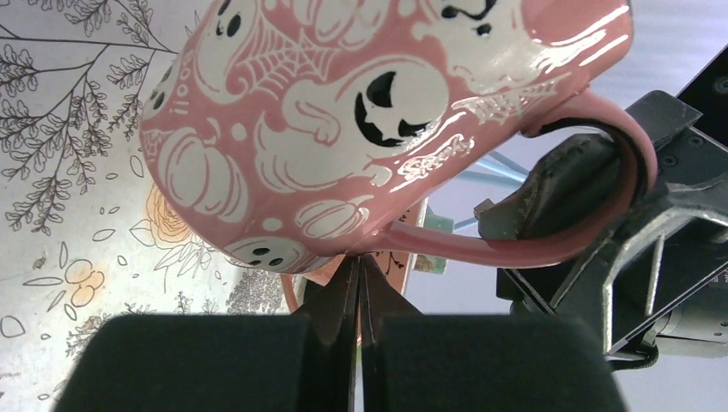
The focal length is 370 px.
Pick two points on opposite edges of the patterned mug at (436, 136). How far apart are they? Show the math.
True span ≈ 13.7 cm
Opposite edges: (141, 136), (647, 136)
Span in the image = 647 - 141 = 506 px
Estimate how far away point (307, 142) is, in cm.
8.8
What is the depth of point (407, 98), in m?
0.082
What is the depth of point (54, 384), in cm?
12.5
